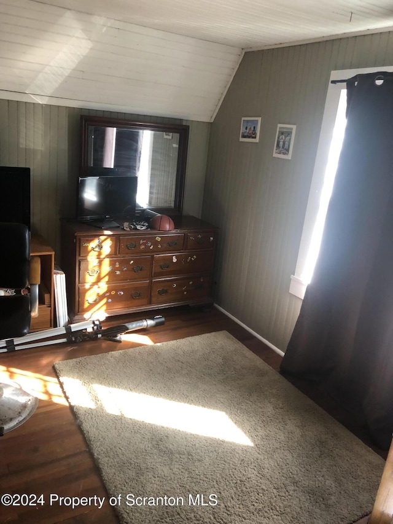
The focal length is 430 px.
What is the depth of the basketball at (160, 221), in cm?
356.2
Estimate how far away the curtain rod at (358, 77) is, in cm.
237.1
